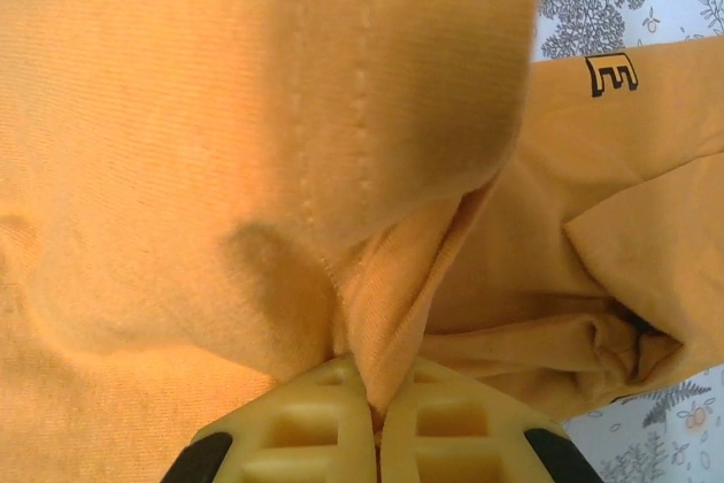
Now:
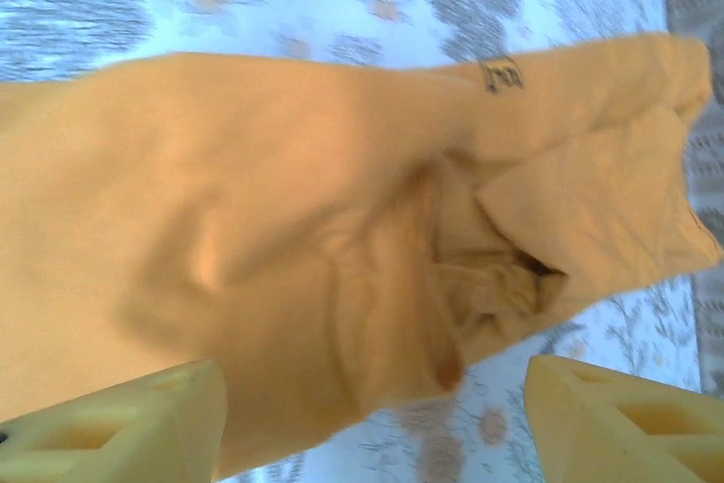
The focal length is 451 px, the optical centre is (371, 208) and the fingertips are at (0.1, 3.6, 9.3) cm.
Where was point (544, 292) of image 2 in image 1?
[643, 355]
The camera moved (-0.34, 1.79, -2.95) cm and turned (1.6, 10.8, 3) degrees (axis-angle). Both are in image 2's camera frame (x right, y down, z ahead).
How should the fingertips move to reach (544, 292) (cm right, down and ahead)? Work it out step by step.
Match in image 1: (643, 355)
Lens distortion: small
Corrected for the turn = (643, 355) rotated by (-1.6, -10.8, -3) degrees = (546, 344)
Parallax in y = 344 - 292 = 52 px
Pixels from centre = 344 - 208 = 136 px
Depth = (focal length * move down - pixels from centre * move ahead) / parallax = (451 * 1.79 - 136 * (-2.95)) / 52 = (807.29 - (-401.2)) / 52 = 1208.49 / 52 = 23.2 cm
Right of the camera = (x - centre x) * depth / focal length = (544 - 371) * 23.2 / 451 = 8.9 cm
Down from the camera = (y - centre y) * depth / focal length = (292 - 208) * 23.2 / 451 = 4.3 cm
Offset = (right, down, depth) - fingertips = (8.9, 4.3, 23.2) - (0.1, 3.6, 9.3) = (8.8, 0.7, 13.9) cm
Is that point where the fingertips would close? no
